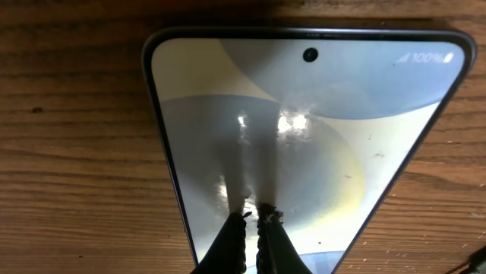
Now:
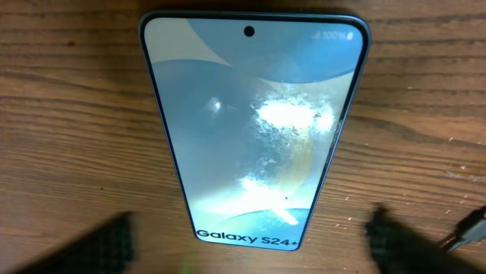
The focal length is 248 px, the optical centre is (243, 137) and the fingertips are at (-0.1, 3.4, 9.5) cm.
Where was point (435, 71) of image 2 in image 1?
[479, 126]
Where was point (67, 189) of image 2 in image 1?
[35, 261]
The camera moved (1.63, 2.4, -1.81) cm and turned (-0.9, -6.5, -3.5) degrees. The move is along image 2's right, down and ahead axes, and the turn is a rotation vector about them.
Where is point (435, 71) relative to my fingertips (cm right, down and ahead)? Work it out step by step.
In image 1: (479, 126)
Lens distortion: small
With the camera's turn undone = (479, 126) rotated by (0.9, 6.5, 3.5) degrees = (540, 138)
Parallax in x = 540 - 435 = 105 px
Pixels from centre = 540 - 243 = 297 px
Depth = (focal length · move right - pixels from centre · move ahead) / parallax = (248 · 1.63 - 297 · (-1.81)) / 105 = (404.24 - (-537.57)) / 105 = 941.81 / 105 = 9.0 cm
Right of the camera ≈ 7.1 cm
Down from the camera ≈ -2.4 cm
From the fingertips = (right, down, depth) - fingertips = (7.1, -2.4, 9.0) - (-0.1, 3.4, 9.5) = (7.2, -5.8, -0.5) cm
Between the fingers? no
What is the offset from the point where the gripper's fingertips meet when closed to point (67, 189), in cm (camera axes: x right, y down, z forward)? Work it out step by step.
In image 1: (35, 261)
Lens distortion: small
With the camera's turn undone = (35, 261) rotated by (0.9, 6.5, 3.5) degrees = (74, 235)
Parallax in y = 235 - 189 = 46 px
Pixels from centre = 235 - 137 = 98 px
Depth = (focal length · move down - pixels from centre · move ahead) / parallax = (248 · 2.4 - 98 · (-1.81)) / 46 = (595.2 - (-177.38)) / 46 = 772.58 / 46 = 16.8 cm
Right of the camera ≈ -12.1 cm
Down from the camera ≈ 3.6 cm
From the fingertips = (right, down, depth) - fingertips = (-12.1, 3.6, 16.8) - (-0.1, 3.4, 9.5) = (-12.0, 0.2, 7.3) cm
Between the fingers? no
